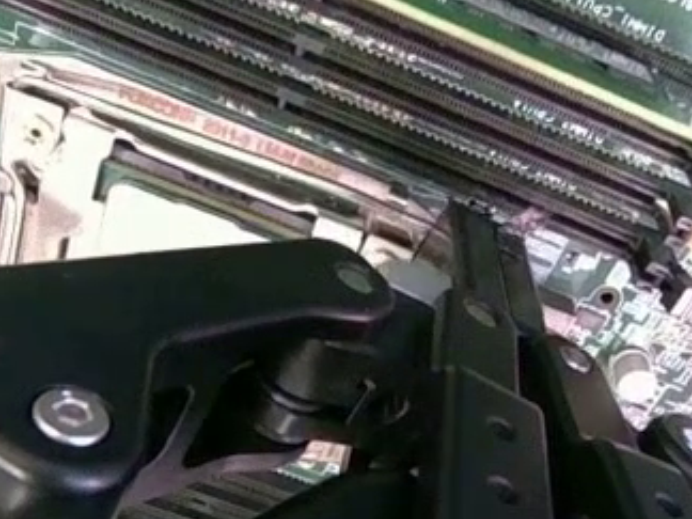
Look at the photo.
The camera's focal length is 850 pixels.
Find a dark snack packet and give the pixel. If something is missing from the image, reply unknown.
unknown

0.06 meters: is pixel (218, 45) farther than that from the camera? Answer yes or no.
Yes

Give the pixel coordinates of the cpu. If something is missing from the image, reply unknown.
(184, 197)

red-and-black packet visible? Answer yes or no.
No

